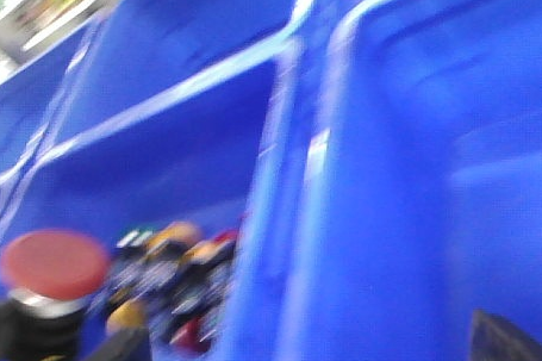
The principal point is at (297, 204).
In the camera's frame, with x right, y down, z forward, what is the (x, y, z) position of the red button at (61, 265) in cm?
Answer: (-8.8, 2.3, 21.9)
